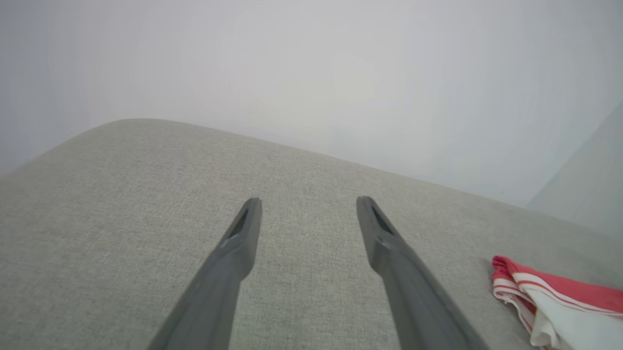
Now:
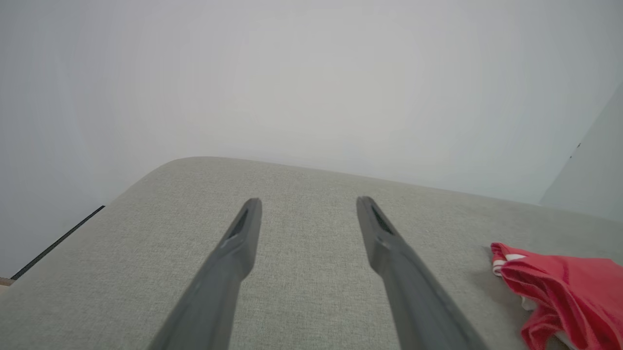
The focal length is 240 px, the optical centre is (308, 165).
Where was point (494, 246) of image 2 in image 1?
[496, 259]
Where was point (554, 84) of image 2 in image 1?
[563, 80]
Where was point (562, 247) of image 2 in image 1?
[563, 262]
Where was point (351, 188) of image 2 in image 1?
[331, 174]
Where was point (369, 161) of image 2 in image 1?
[355, 144]
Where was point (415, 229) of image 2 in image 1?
[404, 231]
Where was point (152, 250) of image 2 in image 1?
[40, 237]
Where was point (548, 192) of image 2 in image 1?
[535, 195]
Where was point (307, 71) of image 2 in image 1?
[293, 28]
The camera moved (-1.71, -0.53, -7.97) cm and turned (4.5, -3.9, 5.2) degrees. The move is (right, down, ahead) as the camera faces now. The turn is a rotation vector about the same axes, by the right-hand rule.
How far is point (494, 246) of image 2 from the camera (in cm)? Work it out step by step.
Same point in image 1: (496, 259)
Lens distortion: too large to triangulate
Depth ~ 30.7 cm
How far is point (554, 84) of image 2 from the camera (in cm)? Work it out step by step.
Same point in image 1: (563, 80)
Lens distortion: too large to triangulate
Depth ~ 57.2 cm
